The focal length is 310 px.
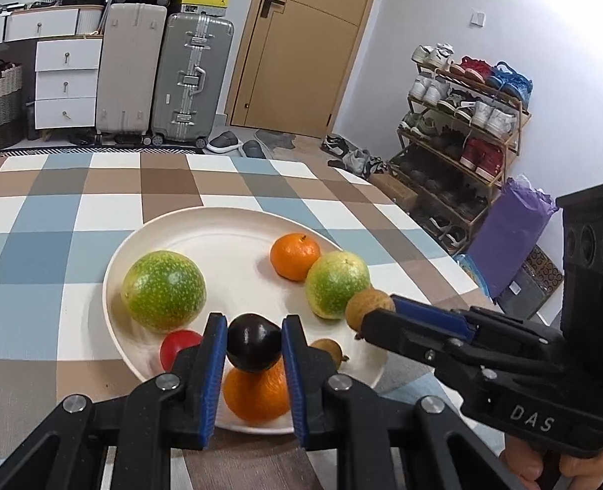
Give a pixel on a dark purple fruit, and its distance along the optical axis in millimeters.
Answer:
(254, 341), 119 millimeters

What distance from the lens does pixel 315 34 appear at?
2.080 meters

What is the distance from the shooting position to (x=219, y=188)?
0.401 metres

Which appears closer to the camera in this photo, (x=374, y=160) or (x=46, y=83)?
(x=46, y=83)

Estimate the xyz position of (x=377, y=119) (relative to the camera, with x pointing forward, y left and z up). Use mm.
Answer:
(2341, -657, 1021)

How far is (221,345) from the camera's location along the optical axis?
101 mm

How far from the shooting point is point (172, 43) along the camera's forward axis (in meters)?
1.284

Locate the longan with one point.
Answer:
(365,306)

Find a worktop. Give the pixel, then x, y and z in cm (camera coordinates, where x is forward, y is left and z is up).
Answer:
[13, 250], at (18.9, 26.2, -0.6)

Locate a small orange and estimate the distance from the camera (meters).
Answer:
[295, 258], 0.275 meters

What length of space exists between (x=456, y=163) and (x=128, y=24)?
6.362 ft

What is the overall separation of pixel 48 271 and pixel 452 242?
181.6 cm

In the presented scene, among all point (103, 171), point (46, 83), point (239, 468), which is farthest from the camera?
point (46, 83)

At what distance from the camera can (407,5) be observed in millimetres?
1843

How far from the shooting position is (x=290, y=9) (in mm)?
1862

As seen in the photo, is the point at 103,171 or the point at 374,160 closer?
the point at 103,171

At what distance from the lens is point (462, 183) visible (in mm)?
1702

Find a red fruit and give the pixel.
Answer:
[178, 348]

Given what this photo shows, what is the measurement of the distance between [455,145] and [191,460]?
190.8 cm

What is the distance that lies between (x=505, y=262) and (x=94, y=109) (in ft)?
7.865

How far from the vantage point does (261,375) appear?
0.506ft

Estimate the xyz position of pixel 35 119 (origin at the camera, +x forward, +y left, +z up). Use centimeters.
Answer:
(115.1, 148.8, 74.2)

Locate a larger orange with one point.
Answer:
(256, 395)
